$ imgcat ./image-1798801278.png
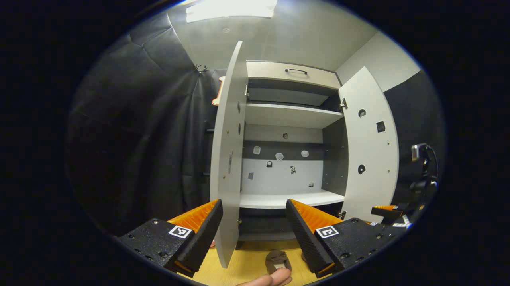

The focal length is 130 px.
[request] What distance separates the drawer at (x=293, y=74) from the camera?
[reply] ~51.2 cm.
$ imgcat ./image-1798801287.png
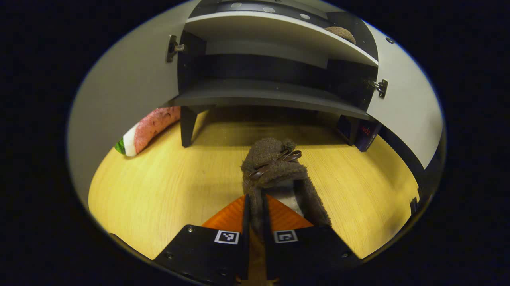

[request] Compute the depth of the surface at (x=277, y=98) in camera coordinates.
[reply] ~18.1 cm.
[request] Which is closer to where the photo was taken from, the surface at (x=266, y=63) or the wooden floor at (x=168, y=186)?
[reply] The wooden floor at (x=168, y=186).
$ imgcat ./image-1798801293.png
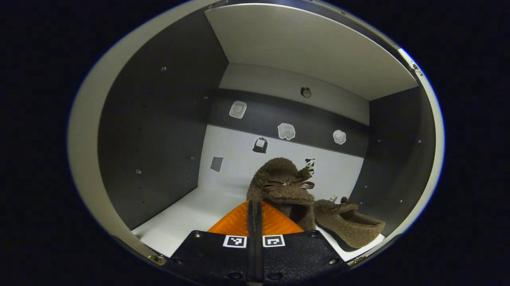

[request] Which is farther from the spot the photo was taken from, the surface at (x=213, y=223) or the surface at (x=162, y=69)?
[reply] The surface at (x=213, y=223).
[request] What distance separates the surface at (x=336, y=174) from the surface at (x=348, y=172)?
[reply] ~4.6 cm.
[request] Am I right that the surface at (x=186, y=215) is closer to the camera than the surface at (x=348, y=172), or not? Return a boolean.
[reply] True
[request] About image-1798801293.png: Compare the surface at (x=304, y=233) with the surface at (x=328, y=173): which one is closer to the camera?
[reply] The surface at (x=304, y=233).
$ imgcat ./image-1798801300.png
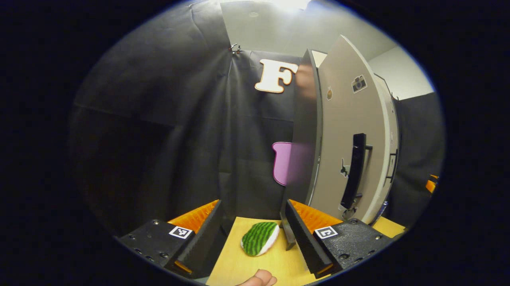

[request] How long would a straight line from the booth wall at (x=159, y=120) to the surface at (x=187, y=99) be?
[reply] ~14.3 cm.
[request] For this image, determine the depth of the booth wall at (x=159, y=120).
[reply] ~26.0 cm.
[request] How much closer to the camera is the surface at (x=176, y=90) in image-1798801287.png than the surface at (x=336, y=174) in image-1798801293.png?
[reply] 14.1 cm.
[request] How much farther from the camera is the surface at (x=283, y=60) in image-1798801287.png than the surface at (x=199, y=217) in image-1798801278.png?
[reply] 23.3 cm.
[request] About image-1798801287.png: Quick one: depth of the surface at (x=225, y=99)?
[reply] ~17.1 cm.
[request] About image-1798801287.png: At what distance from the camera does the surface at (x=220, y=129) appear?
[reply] ~30.5 cm.
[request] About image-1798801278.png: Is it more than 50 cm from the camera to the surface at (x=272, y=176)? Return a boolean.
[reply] True
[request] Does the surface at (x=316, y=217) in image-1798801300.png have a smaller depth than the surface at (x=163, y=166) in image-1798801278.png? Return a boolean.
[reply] True
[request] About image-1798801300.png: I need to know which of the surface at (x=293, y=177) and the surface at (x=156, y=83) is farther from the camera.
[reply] The surface at (x=293, y=177).
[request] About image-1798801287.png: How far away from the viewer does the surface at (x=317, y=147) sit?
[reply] ~27.9 cm.
